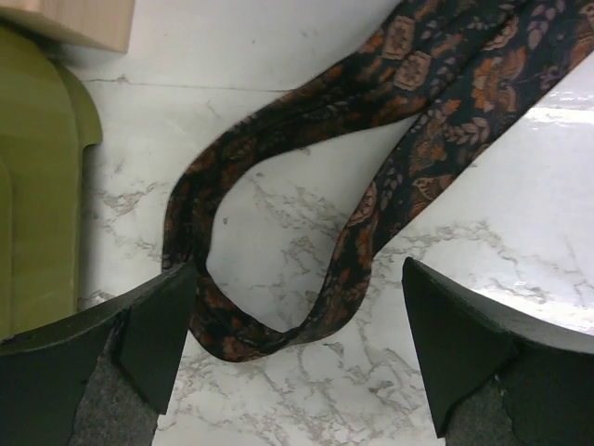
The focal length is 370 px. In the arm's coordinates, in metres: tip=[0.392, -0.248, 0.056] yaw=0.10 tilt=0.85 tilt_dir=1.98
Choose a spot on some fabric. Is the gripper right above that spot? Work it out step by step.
Fabric: pixel (469, 64)
Spot straight below the gripper: (326, 254)
Offset right in the picture ≈ 0.065 m
Offset up in the picture ≈ 0.086 m
Picture right, in the arm's axes = (cos(yaw), sin(yaw)) = (cos(0.10), sin(0.10)) = (0.995, 0.100)
Picture up, in the arm's axes = (-sin(yaw), cos(yaw)) = (-0.100, 0.995)
Move = offset right × picture right + offset up × picture up = 0.065 × (0.995, 0.100) + 0.086 × (-0.100, 0.995) = (0.056, 0.092) m
New position = tip + move = (0.392, -0.248) + (0.056, 0.092) = (0.448, -0.156) m
Distance to move = √(0.056² + 0.092²) = 0.108 m
Lined up (within 0.02 m)? 0.108 ≥ 0.02, so no
